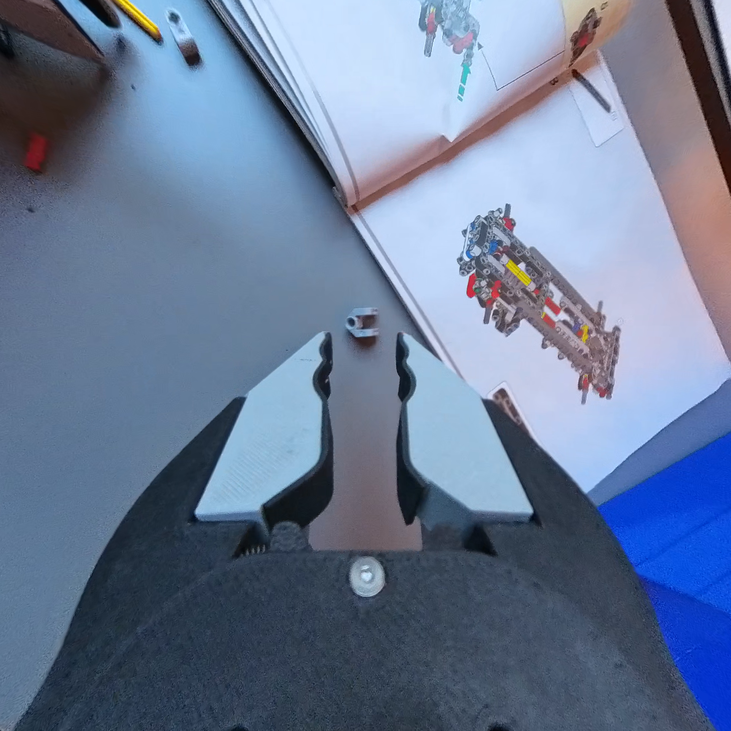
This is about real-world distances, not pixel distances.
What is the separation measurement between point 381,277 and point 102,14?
0.167 metres

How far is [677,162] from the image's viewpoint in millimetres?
217

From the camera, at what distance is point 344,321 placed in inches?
7.19

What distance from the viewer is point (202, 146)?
157 millimetres

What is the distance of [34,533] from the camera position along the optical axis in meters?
0.161

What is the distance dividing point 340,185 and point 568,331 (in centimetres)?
17.6

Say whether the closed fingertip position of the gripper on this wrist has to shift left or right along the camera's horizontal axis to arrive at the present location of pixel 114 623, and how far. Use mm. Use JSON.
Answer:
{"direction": "left", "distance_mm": 38}

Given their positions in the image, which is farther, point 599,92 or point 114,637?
point 599,92

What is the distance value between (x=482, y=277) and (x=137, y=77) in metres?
0.206

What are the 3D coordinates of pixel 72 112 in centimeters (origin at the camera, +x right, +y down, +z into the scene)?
(-13.8, -11.9, 14.4)

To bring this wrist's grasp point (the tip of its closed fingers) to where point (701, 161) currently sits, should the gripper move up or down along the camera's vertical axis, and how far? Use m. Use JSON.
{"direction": "up", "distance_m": 0.133}

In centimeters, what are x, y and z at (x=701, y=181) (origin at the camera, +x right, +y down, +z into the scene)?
(24.5, -13.4, 22.4)

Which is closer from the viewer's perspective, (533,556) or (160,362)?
(533,556)

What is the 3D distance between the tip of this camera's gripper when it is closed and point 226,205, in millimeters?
102

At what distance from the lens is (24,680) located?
168 millimetres

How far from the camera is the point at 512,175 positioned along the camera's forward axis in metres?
0.188

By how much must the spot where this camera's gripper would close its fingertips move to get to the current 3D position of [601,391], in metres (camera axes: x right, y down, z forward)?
(0.173, 0.033, 0.071)

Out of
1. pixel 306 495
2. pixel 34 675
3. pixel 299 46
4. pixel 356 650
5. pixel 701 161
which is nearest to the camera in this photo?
pixel 356 650

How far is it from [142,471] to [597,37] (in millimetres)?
349

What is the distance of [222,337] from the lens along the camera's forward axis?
0.555 ft

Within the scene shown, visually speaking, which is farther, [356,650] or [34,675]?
[34,675]

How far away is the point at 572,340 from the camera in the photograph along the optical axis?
0.699 ft

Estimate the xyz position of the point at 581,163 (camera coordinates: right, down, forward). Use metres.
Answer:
(0.139, -0.130, 0.197)

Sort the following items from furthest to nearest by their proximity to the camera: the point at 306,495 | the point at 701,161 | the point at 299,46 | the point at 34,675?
the point at 701,161
the point at 34,675
the point at 299,46
the point at 306,495

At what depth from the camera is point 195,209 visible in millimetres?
159

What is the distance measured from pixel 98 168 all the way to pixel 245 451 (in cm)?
17.0

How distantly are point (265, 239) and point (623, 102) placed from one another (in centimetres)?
25.1
